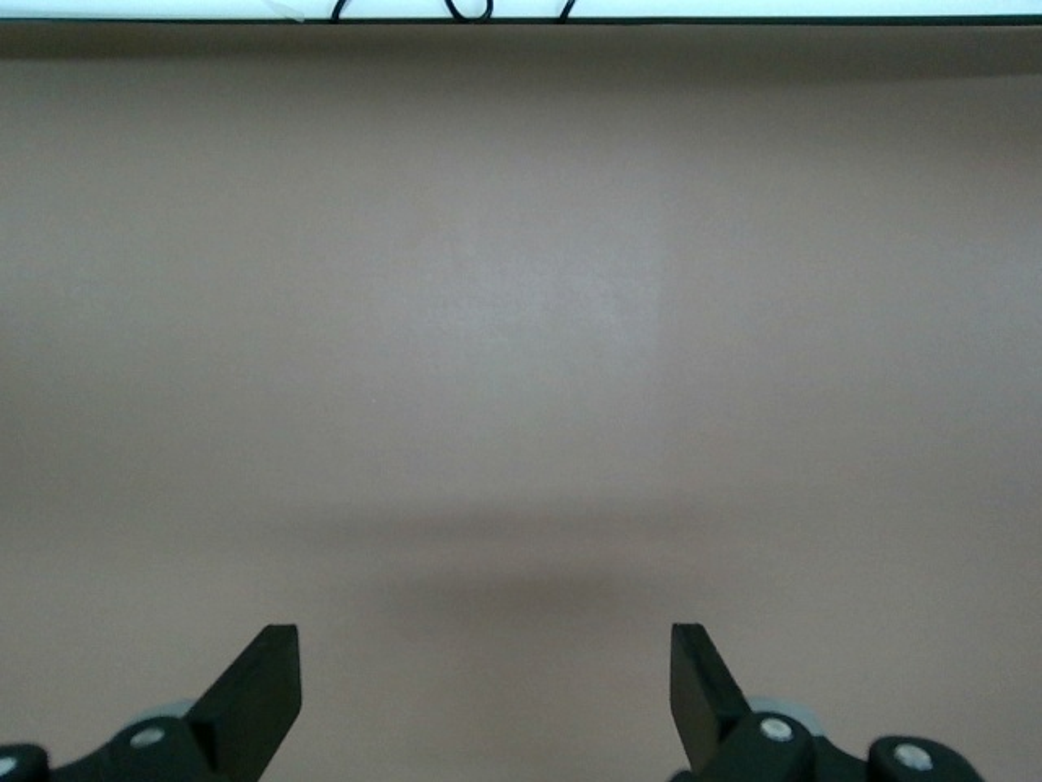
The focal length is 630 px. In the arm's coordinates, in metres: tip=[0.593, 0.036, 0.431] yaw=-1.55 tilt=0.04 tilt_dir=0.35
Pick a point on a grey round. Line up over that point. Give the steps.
Grey round: at (909, 756)
Where the gripper would land: (522, 439)
Gap right in the picture ≈ 0.069 m
Gap up in the picture ≈ 0.011 m, ignoring height (the point only appears below the landing spot because of the viewpoint)
Picture right, in the arm's axes = (cos(yaw), sin(yaw)) = (cos(-1.55), sin(-1.55)) = (0.021, -1.000)
Picture up, in the arm's axes = (-sin(yaw), cos(yaw)) = (1.000, 0.021)
Move = gap right × picture right + gap up × picture up = 0.069 × (0.021, -1.000) + 0.011 × (1.000, 0.021) = (0.012, -0.069) m
New position = tip + move = (0.593, 0.036) + (0.012, -0.069) = (0.605, -0.033) m
Length of the move = √(0.012² + (-0.069)²) = 0.070 m
Lined up before the move (within 0.02 m)? 0.070 ≥ 0.02, so no
